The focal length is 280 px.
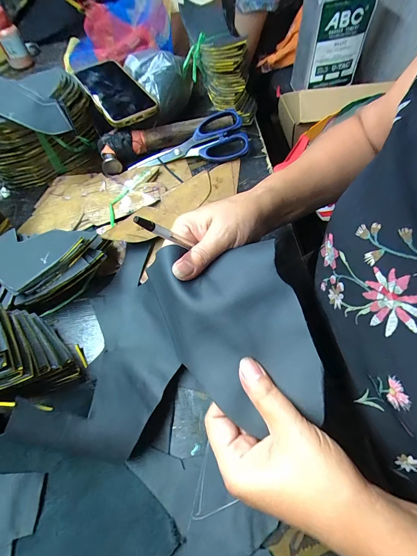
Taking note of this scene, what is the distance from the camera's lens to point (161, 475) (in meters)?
0.25

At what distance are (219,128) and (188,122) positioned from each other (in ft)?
0.17

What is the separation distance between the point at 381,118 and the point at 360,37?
668mm

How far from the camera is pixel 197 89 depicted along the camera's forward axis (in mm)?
524

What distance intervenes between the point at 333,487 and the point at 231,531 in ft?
0.37

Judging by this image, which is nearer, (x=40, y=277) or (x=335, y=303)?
(x=335, y=303)

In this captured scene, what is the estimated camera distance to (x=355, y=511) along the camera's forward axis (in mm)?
160

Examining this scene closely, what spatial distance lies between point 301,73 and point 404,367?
896 mm

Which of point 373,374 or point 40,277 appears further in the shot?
point 40,277

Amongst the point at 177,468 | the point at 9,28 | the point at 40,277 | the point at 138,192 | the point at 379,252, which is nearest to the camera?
the point at 379,252

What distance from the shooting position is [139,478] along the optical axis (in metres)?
0.25

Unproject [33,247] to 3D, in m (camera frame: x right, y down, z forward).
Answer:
(-0.200, -0.035, 0.326)

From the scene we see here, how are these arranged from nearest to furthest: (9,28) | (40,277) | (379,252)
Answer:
1. (379,252)
2. (40,277)
3. (9,28)

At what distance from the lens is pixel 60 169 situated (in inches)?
18.19

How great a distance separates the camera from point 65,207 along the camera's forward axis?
0.42 metres

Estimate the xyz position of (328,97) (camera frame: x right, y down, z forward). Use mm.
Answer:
(280, -419, 661)

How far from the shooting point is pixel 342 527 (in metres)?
0.16

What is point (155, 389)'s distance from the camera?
0.883ft

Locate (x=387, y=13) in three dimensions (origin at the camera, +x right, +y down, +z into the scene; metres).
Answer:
(0.492, -0.727, 0.783)

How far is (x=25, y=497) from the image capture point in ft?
0.73

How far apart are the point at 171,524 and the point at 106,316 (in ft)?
0.68

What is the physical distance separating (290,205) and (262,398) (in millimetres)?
202

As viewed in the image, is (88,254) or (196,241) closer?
(196,241)
